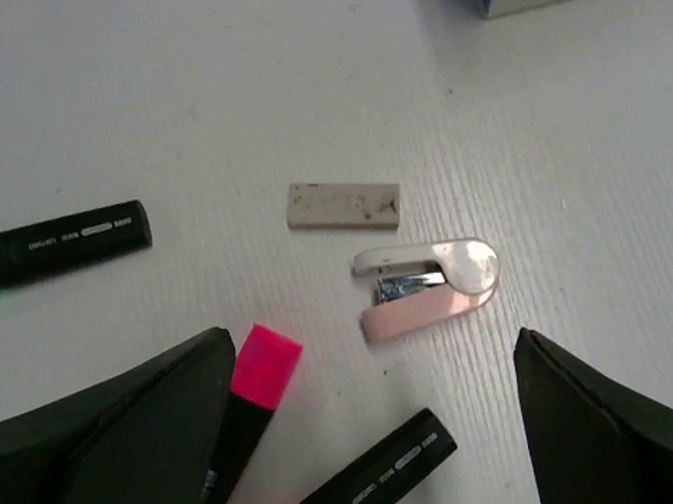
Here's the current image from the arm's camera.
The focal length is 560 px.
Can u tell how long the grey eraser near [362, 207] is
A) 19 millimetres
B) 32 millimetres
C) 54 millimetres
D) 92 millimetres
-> C) 54 millimetres
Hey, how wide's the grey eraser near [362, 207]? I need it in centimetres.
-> 2.1 centimetres
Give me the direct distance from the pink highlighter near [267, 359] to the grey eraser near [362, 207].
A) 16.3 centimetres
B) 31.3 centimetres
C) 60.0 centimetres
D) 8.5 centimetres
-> D) 8.5 centimetres
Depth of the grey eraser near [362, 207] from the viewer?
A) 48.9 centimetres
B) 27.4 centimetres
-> B) 27.4 centimetres
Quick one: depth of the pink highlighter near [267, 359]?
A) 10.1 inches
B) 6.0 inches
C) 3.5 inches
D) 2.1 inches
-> A) 10.1 inches
